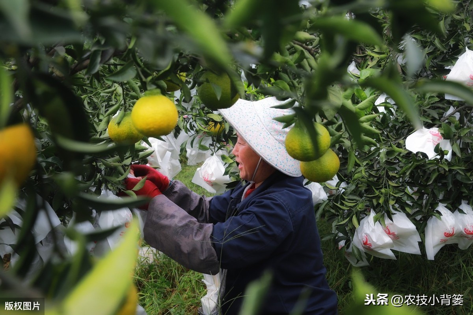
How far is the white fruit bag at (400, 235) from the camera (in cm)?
173.0
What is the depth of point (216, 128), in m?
1.814
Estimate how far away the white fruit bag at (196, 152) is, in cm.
265.0
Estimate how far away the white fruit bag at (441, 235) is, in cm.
176.9
